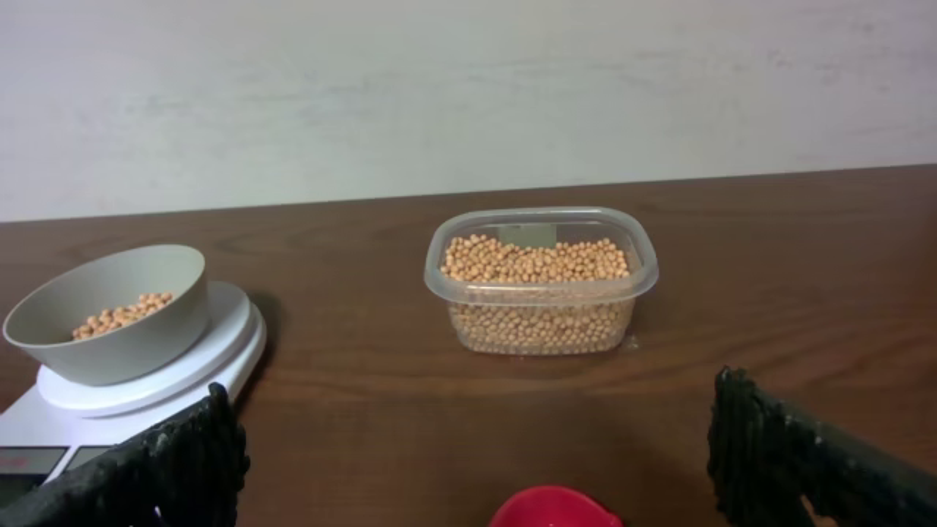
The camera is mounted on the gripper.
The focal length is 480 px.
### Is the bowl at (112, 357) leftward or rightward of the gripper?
left

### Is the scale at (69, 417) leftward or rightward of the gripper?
left

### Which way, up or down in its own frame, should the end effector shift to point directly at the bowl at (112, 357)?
down

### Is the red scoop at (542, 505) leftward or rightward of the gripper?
right

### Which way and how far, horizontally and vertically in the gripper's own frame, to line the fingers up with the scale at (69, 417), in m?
left by 0.260 m, down by 0.151 m

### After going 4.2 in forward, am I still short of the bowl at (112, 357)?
yes

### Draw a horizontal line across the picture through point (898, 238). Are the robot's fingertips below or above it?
below

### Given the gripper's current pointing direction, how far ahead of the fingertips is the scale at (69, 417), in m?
0.164 m

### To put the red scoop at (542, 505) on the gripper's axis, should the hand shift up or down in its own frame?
down

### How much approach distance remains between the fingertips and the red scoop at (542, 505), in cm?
8.0 cm

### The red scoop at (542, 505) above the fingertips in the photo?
no

